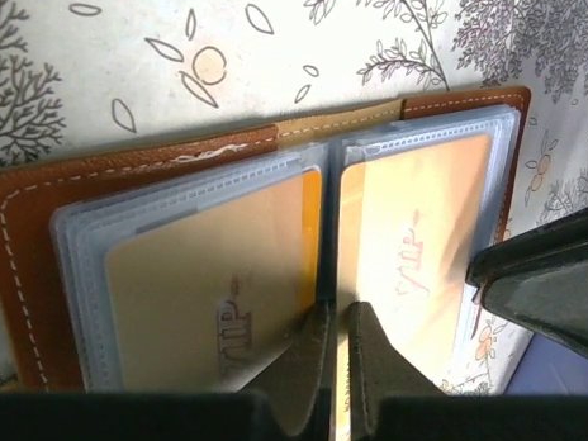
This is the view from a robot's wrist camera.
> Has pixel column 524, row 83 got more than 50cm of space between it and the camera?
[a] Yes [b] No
b
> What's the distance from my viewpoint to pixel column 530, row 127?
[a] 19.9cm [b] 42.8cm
a
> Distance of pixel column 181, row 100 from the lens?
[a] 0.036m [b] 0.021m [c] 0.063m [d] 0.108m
d
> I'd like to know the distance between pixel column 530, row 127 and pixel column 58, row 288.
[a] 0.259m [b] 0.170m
b
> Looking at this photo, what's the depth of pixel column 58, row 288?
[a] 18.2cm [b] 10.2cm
b
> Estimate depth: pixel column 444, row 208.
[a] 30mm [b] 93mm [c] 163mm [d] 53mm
c
